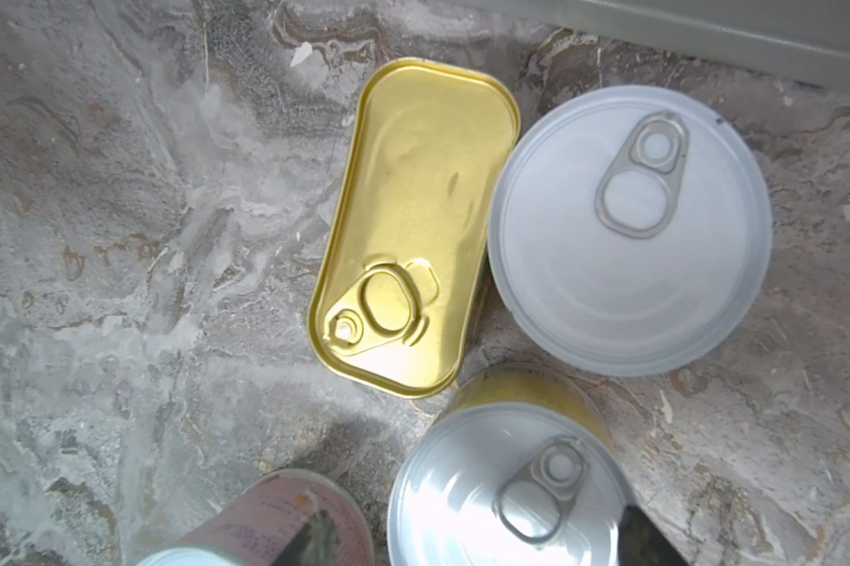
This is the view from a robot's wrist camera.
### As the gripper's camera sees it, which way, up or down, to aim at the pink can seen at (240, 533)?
down

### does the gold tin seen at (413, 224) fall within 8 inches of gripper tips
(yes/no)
yes

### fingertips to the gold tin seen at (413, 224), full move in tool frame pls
0.7 inches left, 1.6 inches up, 3.0 inches forward

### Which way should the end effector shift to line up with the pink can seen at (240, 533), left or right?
left

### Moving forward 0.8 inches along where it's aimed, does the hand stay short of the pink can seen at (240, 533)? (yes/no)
yes

